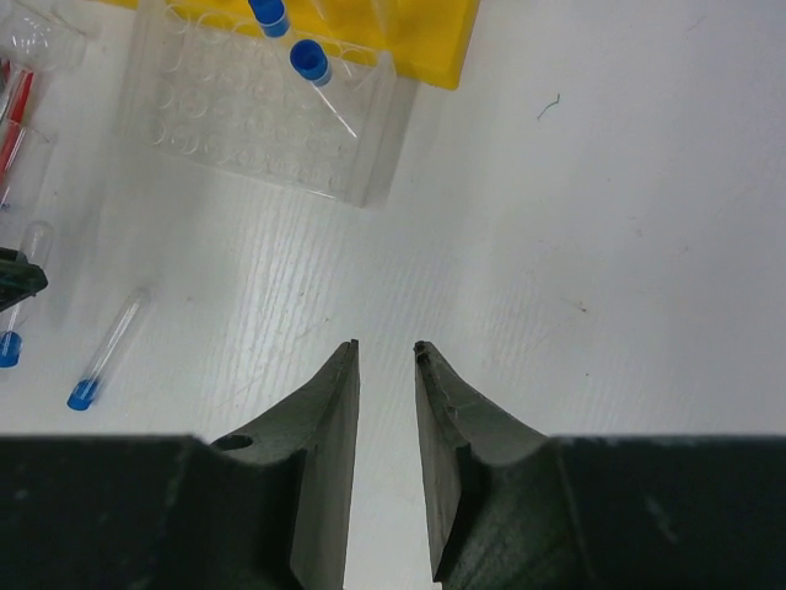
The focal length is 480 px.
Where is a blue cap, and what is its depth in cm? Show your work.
Position in the image: (307, 55)
Opposite edges: (300, 42), (321, 85)
Apparent size = sqrt((321 - 300)^2 + (85 - 42)^2) = 48 px
Actual size: about 1.8 cm
Depth = focal length * actual size / apparent size = 480 * 1.8 / 48 = 18.0 cm
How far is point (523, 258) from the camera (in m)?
0.266
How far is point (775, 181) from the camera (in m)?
0.249
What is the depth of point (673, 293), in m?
0.259
